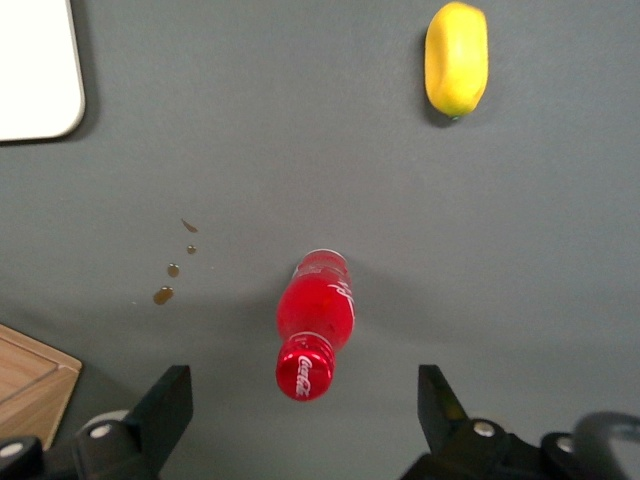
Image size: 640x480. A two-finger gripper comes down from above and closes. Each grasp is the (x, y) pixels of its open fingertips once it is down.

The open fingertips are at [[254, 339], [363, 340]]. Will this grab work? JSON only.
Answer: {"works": true}

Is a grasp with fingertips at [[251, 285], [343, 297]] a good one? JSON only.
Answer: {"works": false, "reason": "misses"}

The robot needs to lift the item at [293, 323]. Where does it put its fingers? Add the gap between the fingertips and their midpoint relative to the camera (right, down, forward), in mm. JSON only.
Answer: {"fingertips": [[265, 329], [356, 343]], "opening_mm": 48, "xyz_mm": [-7, 50, 200]}

